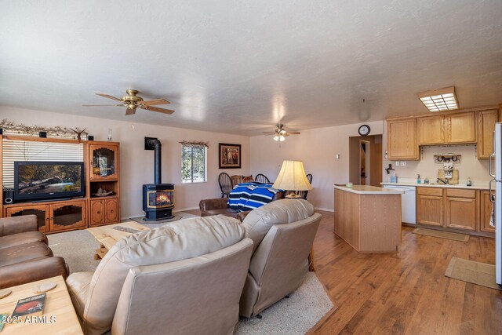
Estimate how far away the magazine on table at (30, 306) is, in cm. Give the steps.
Opposite edges: (11, 317), (46, 293)
True span ≈ 18.4 cm
Apparent span = √((46 - 11)² + (317 - 293)²) = 42 px
Focal length ≈ 240 px
Distance from the camera = focal length × true span / apparent span = 240 × 18.4 / 42 = 105.1 cm
